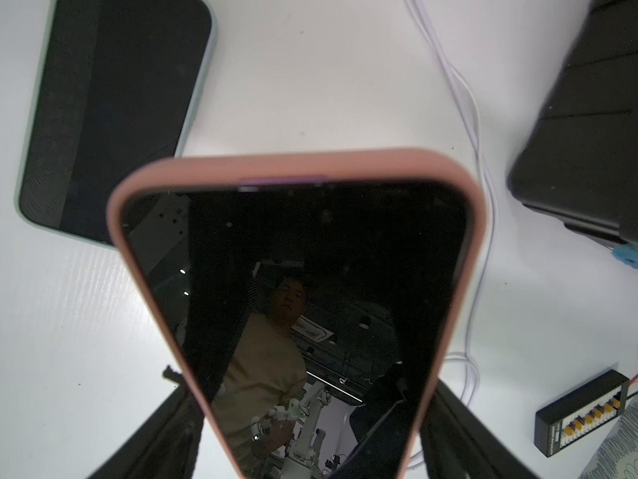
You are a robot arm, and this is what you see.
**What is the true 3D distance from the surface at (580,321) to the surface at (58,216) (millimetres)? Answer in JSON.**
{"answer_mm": 513}

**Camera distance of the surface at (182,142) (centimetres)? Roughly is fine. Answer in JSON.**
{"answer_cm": 16}

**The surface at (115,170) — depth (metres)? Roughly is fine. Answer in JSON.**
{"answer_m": 0.16}

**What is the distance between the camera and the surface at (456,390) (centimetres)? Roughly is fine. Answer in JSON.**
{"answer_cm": 30}

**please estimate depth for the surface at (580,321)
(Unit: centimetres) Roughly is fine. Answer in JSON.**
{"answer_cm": 33}

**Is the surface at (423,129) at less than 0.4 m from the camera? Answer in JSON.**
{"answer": true}

